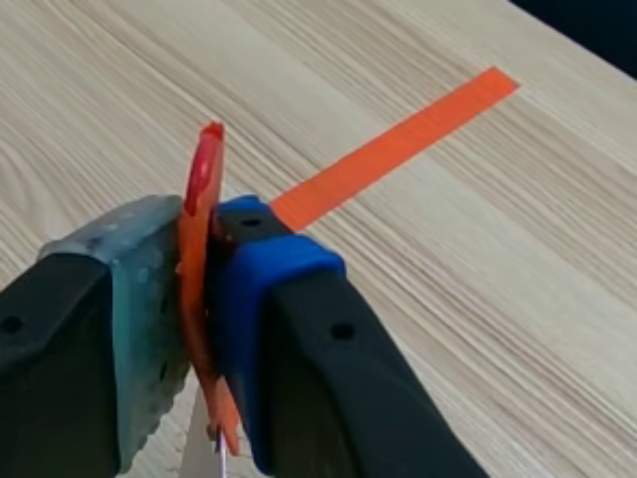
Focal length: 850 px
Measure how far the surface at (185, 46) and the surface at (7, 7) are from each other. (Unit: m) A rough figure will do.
My estimate is 0.09 m.

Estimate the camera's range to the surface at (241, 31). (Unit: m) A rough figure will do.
It's about 0.45 m away.

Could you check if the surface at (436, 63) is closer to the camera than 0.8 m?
Yes

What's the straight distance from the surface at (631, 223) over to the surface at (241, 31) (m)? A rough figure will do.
My estimate is 0.22 m.

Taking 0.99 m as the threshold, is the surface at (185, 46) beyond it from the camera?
No

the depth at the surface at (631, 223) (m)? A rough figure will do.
Roughly 0.40 m.

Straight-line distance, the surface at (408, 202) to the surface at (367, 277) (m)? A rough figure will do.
Somewhere around 0.05 m.

